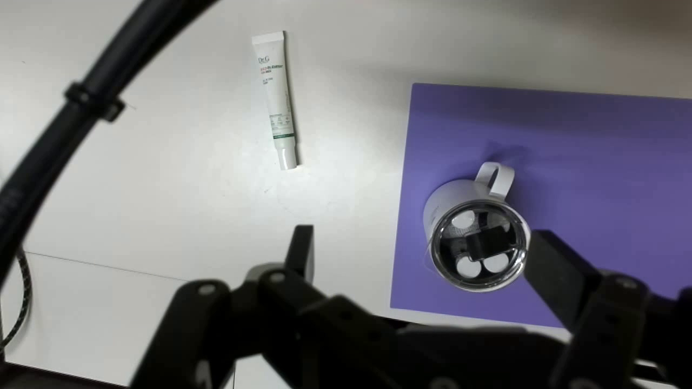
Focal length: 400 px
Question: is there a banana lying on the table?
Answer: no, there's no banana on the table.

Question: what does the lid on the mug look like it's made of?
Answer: it looks like clear plastic with a black piece on it.

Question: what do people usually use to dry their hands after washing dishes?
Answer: a kitchen towel

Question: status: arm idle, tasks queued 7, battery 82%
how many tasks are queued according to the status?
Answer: 7 tasks

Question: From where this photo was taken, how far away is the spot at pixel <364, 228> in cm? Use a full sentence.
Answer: In camera coordinates, the spot at pixel <364, 228> has a depth of 45.4 centimetres.

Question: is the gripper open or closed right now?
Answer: the gripper is open, with its two fingers spread wide apart.

